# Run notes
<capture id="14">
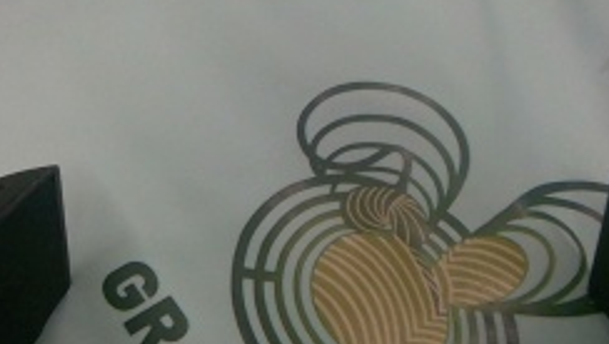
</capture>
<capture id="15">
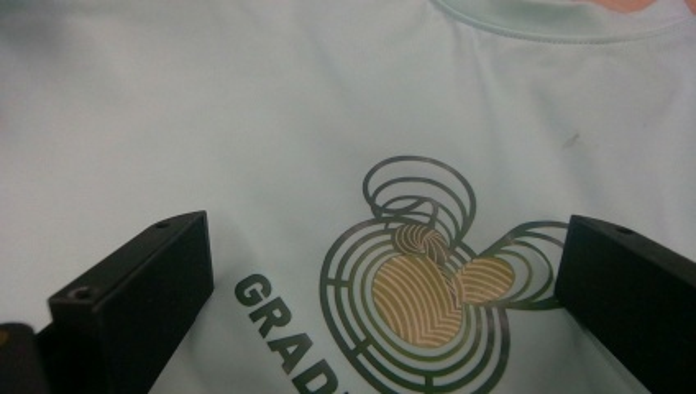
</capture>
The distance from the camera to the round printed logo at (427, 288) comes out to 3.7 in.
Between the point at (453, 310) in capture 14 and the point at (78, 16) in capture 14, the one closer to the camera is the point at (453, 310) in capture 14.
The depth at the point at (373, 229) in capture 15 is 4.0 in.
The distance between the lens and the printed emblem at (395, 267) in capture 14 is 3.8 in.
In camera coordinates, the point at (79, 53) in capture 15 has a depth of 5.3 in.
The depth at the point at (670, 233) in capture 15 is 4.0 in.
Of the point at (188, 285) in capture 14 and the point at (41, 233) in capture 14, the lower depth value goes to the point at (41, 233) in capture 14.
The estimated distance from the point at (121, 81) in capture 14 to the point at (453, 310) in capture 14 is 3.1 in.
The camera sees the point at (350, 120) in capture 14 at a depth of 4.3 in.
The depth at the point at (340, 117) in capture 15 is 4.8 in.
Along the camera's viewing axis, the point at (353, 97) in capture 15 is 4.9 in out.
